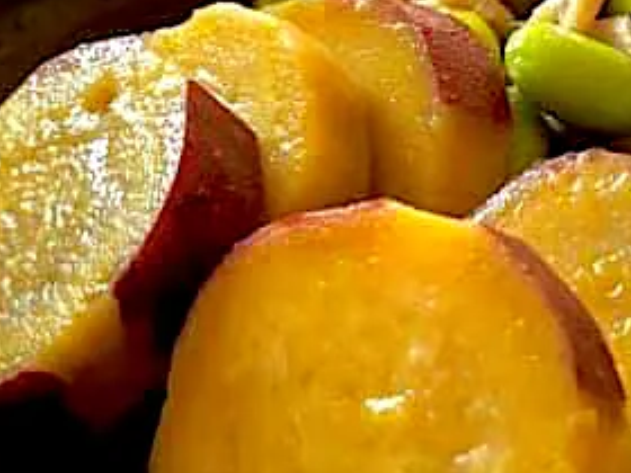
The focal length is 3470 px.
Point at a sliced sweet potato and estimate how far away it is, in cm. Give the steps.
Position in the image: (381, 399)
Edges: (161, 422), (616, 381)
Size in pixels = √((616 − 161)² + (422 − 381)²) = 457 px
True size ≈ 3.8 cm
Distance from the camera = focal length × true size / size in pixels = 3470 × 3.8 / 457 = 28.9 cm
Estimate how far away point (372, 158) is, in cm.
33.6
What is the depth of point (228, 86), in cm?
33.2
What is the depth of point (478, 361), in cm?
28.9
